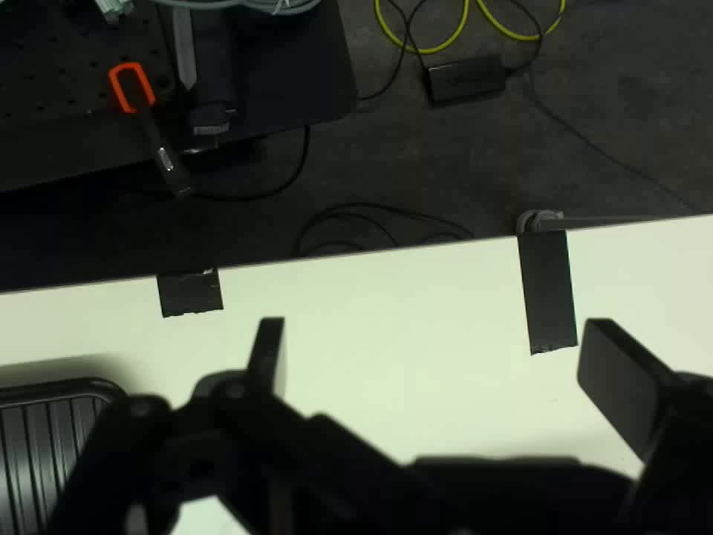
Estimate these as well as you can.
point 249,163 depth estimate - 1.22 m
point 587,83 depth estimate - 1.41 m
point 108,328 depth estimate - 0.43 m
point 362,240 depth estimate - 1.30 m
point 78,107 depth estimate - 0.44 m
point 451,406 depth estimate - 0.51 m
